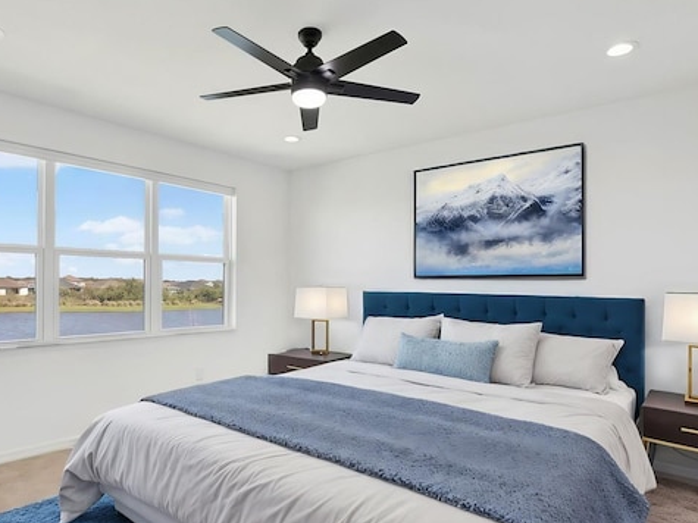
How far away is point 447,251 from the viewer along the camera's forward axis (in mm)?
4165

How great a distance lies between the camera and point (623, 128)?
3497 mm

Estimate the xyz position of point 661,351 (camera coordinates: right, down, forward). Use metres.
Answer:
(2.07, 0.61, 3.33)

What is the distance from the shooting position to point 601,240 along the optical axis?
3552mm

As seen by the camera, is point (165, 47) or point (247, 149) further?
point (247, 149)

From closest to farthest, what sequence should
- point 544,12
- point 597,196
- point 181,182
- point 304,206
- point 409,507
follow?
point 409,507, point 544,12, point 597,196, point 181,182, point 304,206

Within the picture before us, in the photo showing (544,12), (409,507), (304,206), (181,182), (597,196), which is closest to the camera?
(409,507)

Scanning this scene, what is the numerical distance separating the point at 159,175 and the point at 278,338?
2130 millimetres

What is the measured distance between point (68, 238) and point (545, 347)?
11.7ft

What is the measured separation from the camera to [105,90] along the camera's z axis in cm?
309

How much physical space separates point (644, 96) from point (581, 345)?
5.73 ft

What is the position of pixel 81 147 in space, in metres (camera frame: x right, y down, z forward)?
(-2.07, -0.88, 3.55)

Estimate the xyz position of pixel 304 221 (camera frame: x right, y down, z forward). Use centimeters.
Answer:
(-49, -44, 520)

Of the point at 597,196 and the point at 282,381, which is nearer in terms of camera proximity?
the point at 282,381

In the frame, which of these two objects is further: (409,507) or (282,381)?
(282,381)

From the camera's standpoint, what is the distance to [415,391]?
285cm

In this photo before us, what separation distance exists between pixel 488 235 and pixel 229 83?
7.58 ft

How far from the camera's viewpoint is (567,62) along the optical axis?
2.88 metres

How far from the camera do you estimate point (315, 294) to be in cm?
450

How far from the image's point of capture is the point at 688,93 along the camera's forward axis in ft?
10.8

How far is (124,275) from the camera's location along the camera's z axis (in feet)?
12.8

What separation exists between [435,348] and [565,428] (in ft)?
3.93

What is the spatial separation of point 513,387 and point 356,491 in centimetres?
181
